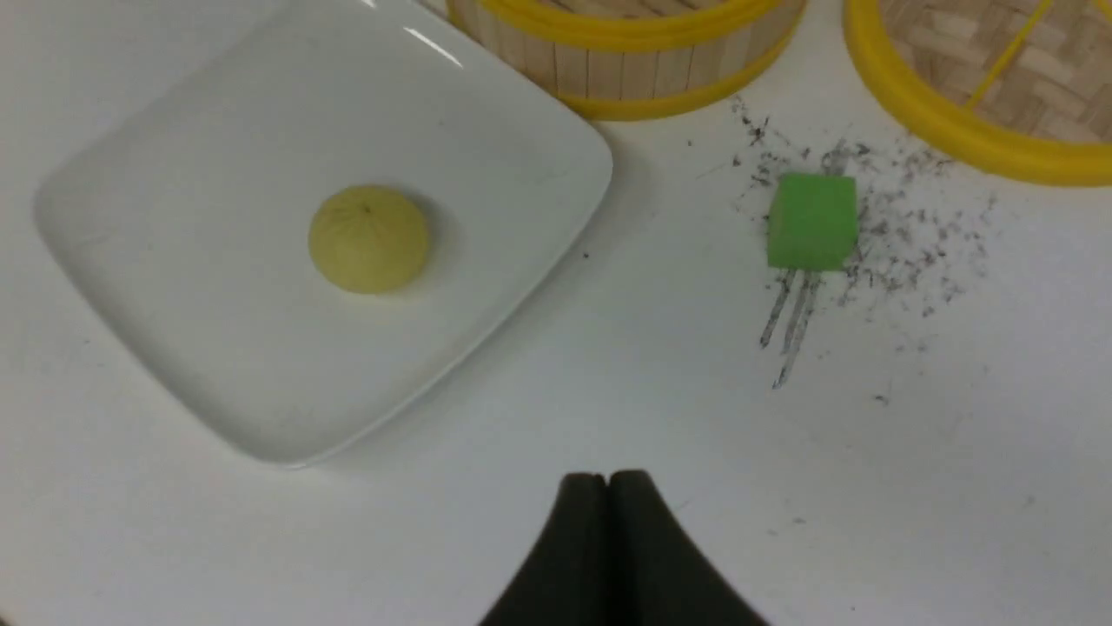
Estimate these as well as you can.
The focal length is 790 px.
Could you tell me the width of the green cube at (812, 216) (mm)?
Probably around 40 mm.
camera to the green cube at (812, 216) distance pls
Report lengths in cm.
It's roughly 37.3 cm from the lens.
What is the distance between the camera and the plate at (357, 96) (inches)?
I'd say 17.7 in.
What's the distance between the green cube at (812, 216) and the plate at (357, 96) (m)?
Best guess: 0.260 m.
